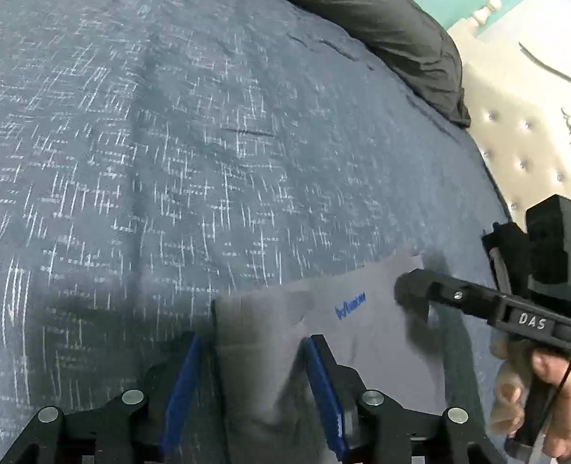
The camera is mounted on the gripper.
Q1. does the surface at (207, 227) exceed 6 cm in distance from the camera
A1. Yes.

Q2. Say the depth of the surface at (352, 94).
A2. About 37.2 cm.

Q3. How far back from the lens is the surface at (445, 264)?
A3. About 29.5 cm.

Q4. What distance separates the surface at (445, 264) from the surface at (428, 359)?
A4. About 13.7 cm.

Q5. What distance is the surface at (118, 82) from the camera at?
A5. About 13.5 cm.

